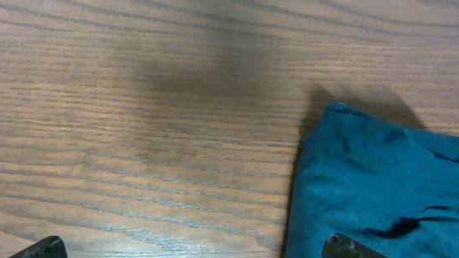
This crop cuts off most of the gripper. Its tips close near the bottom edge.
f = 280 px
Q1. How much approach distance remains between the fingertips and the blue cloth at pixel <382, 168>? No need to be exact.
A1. About 4 inches along the axis.

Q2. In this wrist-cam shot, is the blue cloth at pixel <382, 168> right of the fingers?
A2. yes

